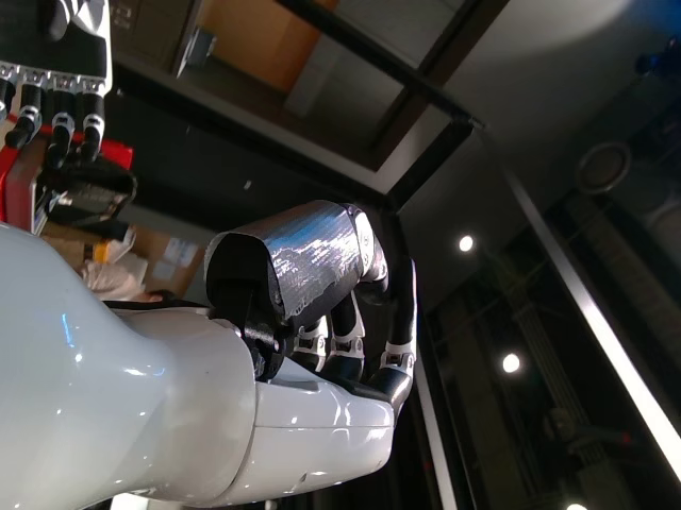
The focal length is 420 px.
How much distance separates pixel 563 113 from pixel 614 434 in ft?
7.014

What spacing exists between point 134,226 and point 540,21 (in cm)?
362.0

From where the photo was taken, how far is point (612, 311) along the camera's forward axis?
9.439 feet

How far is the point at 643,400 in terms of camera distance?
1.473 feet

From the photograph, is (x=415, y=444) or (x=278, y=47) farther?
(x=415, y=444)

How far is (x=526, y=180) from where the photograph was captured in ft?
10.549

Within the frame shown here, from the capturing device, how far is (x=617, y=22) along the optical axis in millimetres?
2402

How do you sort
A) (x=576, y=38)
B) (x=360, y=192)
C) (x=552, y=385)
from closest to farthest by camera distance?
(x=360, y=192), (x=576, y=38), (x=552, y=385)

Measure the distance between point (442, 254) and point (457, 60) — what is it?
180.6cm

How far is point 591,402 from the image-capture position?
112.26 inches

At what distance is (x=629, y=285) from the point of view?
2823 mm

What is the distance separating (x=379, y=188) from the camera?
3.147 meters

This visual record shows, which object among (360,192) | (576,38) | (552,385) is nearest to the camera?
(360,192)

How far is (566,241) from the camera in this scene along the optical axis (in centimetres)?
328.7

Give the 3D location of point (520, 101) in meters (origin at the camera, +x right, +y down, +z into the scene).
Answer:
(1.159, -1.024, 2.733)

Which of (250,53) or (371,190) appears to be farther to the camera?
(250,53)

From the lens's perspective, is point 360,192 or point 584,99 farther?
point 584,99

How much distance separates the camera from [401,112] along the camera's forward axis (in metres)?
2.954

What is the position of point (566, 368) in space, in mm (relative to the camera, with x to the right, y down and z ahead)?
(1635, 819, 3059)

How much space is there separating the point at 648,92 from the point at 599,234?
0.985 metres

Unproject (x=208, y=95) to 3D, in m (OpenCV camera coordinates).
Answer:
(-0.837, -0.998, 2.561)

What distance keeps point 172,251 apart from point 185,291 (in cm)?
59.6

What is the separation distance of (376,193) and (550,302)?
2.813 metres
